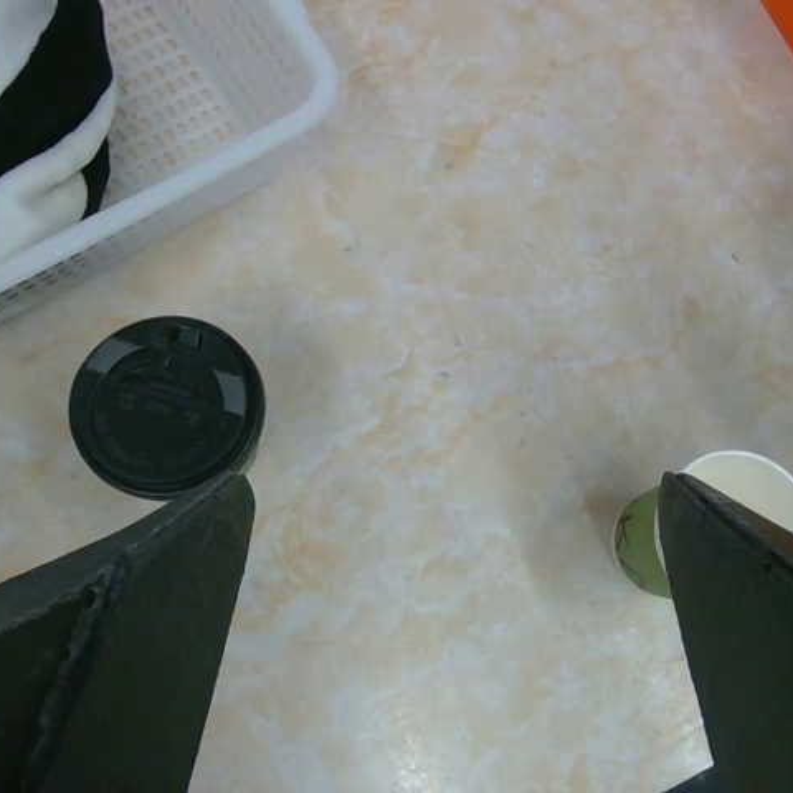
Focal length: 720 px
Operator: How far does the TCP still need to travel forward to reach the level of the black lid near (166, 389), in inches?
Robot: 5.4
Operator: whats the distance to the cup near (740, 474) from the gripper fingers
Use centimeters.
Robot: 28.4
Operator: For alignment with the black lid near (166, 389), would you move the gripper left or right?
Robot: left
